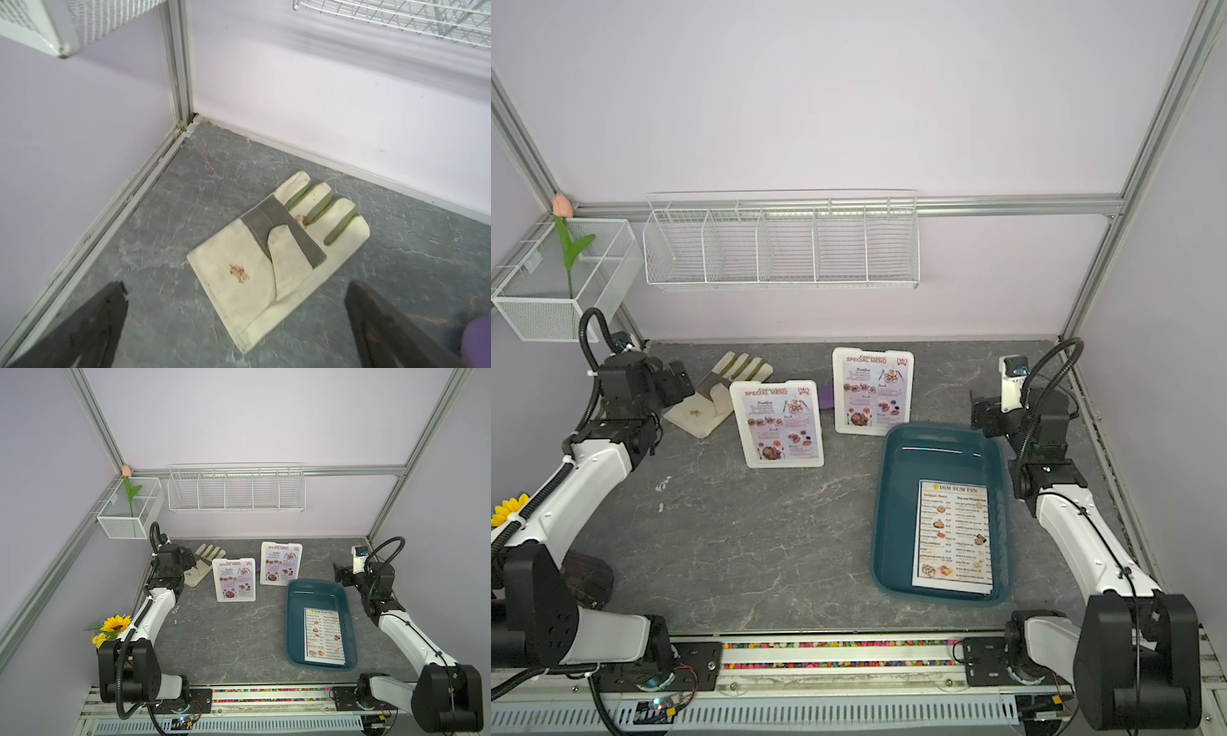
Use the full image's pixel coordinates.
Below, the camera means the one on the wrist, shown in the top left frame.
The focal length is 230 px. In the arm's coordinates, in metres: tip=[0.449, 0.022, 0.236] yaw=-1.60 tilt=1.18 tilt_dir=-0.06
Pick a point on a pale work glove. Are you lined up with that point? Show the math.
Pale work glove: pixel (273, 257)
Where the gripper would land if lowered vertically: (215, 346)
Error right in the image ≈ 0.076 m
Error up in the image ≈ 0.094 m
Image right, in the arm's axes = (cos(yaw), sin(yaw)) = (cos(-1.60), sin(-1.60)) = (-0.029, -1.000)
Image up, in the arm's axes = (-sin(yaw), cos(yaw)) = (1.000, -0.029)
Move = error right × image right + error up × image up = 0.076 × (-0.029, -1.000) + 0.094 × (1.000, -0.029) = (0.092, -0.079) m
Target = tip + move = (0.449, 0.022) + (0.092, -0.079) = (0.541, -0.057) m
Length of the move = √(0.092² + (-0.079)²) = 0.121 m
Lined up (within 0.02 m)? 0.121 ≥ 0.02, so no
